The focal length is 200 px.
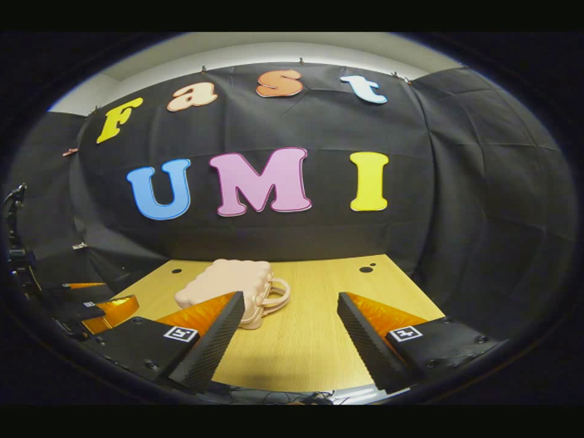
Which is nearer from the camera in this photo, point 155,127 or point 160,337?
point 160,337

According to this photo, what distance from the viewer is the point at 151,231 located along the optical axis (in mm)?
746

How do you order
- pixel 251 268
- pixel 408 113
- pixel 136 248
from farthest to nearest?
1. pixel 136 248
2. pixel 408 113
3. pixel 251 268

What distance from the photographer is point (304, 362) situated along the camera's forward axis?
316mm

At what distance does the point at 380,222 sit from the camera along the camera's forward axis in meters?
0.79

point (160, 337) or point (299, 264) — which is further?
point (299, 264)

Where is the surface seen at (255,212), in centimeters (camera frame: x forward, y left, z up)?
(74.2, 14.2, 2.7)

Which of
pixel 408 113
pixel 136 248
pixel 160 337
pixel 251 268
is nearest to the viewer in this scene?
pixel 160 337

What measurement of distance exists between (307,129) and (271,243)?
0.55m

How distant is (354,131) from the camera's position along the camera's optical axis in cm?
67.9

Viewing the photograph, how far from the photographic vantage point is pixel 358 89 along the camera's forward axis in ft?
2.07

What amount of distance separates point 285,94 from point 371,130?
0.39 meters

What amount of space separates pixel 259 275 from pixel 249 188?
0.37 meters

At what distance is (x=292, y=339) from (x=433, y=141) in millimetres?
1095

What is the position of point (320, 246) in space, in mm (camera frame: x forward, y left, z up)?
(816, -121, -133)

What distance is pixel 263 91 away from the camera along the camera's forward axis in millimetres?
625

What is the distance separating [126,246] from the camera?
736mm

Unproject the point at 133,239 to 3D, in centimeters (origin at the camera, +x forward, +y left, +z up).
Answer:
(74.3, 81.9, -11.6)

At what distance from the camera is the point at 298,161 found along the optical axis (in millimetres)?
701

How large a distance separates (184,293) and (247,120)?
70.3cm

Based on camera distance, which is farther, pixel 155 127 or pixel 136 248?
pixel 136 248

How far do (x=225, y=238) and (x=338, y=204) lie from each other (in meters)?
0.50

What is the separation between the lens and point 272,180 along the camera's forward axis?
71.2 centimetres
